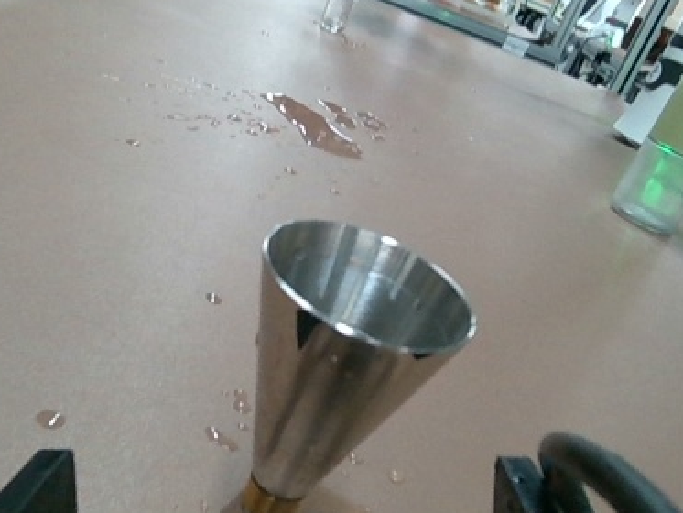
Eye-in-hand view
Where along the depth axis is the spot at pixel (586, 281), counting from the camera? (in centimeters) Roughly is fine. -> About 55cm.
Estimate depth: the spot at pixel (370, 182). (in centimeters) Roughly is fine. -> 57cm, roughly.
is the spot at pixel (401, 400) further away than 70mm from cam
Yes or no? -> Yes
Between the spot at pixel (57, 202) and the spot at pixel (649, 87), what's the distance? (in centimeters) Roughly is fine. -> Roughly 107cm in a straight line.
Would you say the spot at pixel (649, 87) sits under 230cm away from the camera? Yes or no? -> Yes
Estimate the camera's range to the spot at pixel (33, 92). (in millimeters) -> Maybe 485mm.
